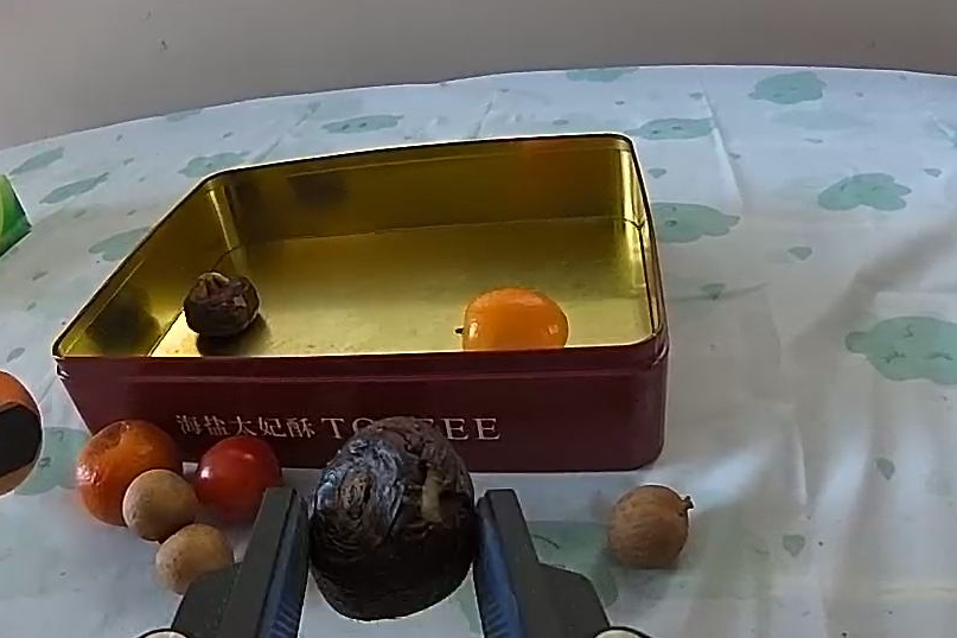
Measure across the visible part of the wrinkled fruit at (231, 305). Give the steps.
Physical span ≈ 3.8 cm
Endpoints: (183, 305), (259, 305)
Apparent span = 259 - 183 = 76 px
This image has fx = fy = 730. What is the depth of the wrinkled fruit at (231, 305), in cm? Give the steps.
Distance from the camera = focal length × physical span / apparent span = 730 × 3.8 / 76 = 36.5 cm
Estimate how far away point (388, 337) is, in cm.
33.4
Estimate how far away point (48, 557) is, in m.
0.255
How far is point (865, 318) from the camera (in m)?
0.270
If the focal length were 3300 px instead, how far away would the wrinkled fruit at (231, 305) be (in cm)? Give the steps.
Distance from the camera = focal length × physical span / apparent span = 3300 × 3.8 / 76 = 165.0 cm
